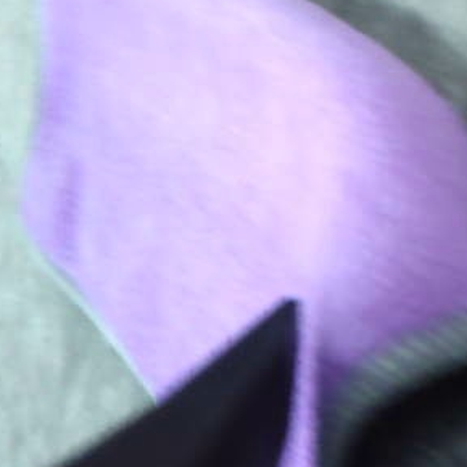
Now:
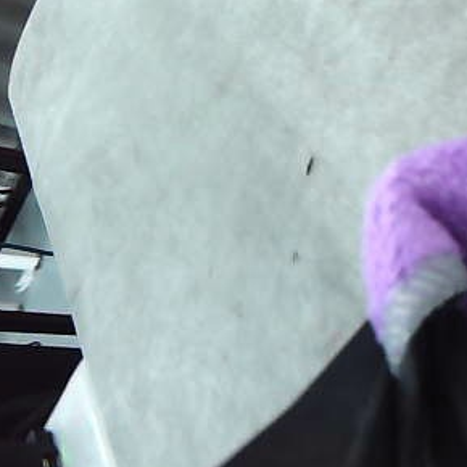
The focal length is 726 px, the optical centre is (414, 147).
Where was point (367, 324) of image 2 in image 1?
on the gripper
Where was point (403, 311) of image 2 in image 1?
moved
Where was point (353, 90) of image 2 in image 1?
out of view
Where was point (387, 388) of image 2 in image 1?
on the gripper
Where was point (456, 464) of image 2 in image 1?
on the gripper
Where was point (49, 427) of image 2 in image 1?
out of view
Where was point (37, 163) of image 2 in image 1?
out of view
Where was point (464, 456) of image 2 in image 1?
on the gripper
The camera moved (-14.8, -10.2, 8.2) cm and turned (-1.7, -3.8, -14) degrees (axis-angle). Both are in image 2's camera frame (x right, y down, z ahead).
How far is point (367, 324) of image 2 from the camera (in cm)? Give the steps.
Match in image 1: it moves with the camera, so can't triangulate
Estimated depth: about 11.1 cm
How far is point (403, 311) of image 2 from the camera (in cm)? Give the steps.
Match in image 1: it moved, so can't triangulate
Estimated depth: about 9.7 cm
